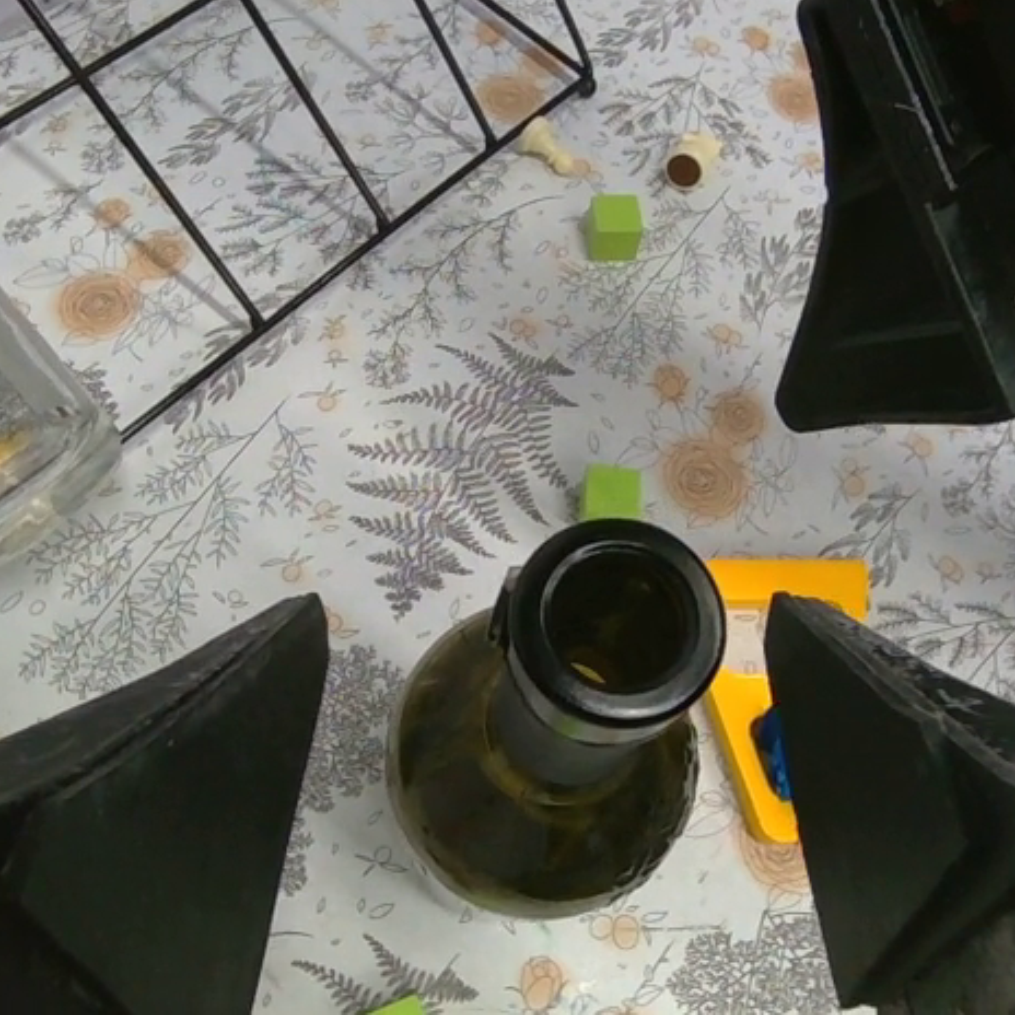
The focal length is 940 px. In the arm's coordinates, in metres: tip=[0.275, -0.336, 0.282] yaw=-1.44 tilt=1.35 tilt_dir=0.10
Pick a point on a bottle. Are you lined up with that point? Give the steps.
Bottle: at (620, 611)
Where the gripper would land if lowered vertically: (544, 618)
Gap right in the picture ~ 0.009 m
Gap up in the picture ~ -0.004 m
Picture right, in the arm's axes = (cos(yaw), sin(yaw)) = (cos(-1.44), sin(-1.44)) = (0.130, -0.991)
Picture up, in the arm's axes = (-sin(yaw), cos(yaw)) = (0.991, 0.130)
Move = gap right * picture right + gap up * picture up = 0.009 * (0.130, -0.991) + (-0.004) * (0.991, 0.130) = (-0.003, -0.009) m
Goal = tip + move = (0.275, -0.336) + (-0.003, -0.009) = (0.272, -0.345) m
Length of the move = sqrt((-0.003)**2 + (-0.009)**2) = 0.009 m
Lined up (within 0.02 m)? 0.009 < 0.02, so yes
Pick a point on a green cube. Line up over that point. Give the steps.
Green cube: at (613, 226)
Where the gripper would land if lowered vertically: (544, 618)
Gap right in the picture ~ 0.059 m
Gap up in the picture ~ 0.303 m
Picture right, in the arm's axes = (cos(yaw), sin(yaw)) = (cos(-1.44), sin(-1.44)) = (0.130, -0.991)
Picture up, in the arm's axes = (-sin(yaw), cos(yaw)) = (0.991, 0.130)
Move = gap right * picture right + gap up * picture up = 0.059 * (0.130, -0.991) + 0.303 * (0.991, 0.130) = (0.308, -0.019) m
Goal = tip + move = (0.275, -0.336) + (0.308, -0.019) = (0.583, -0.355) m
Length of the move = sqrt(0.308**2 + (-0.019)**2) = 0.309 m
Already lined up (within 0.02 m)? 0.309 >= 0.02, so no
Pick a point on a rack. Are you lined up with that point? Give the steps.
Rack: at (241, 294)
Where the gripper would land if lowered vertically: (544, 618)
Gap right in the picture ~ -0.121 m
Gap up in the picture ~ 0.236 m
Picture right, in the arm's axes = (cos(yaw), sin(yaw)) = (cos(-1.44), sin(-1.44)) = (0.130, -0.991)
Picture up, in the arm's axes = (-sin(yaw), cos(yaw)) = (0.991, 0.130)
Move = gap right * picture right + gap up * picture up = -0.121 * (0.130, -0.991) + 0.236 * (0.991, 0.130) = (0.218, 0.151) m
Goal = tip + move = (0.275, -0.336) + (0.218, 0.151) = (0.493, -0.185) m
Length of the move = sqrt(0.218**2 + 0.151**2) = 0.265 m
Lined up (within 0.02 m)? 0.265 >= 0.02, so no
